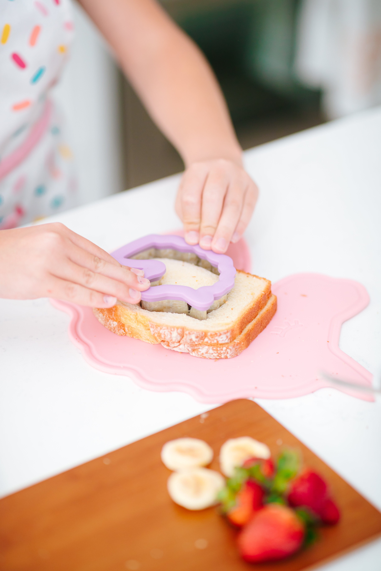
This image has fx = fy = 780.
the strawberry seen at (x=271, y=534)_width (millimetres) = 36
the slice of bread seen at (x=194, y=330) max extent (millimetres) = 124
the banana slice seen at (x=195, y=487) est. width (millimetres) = 33
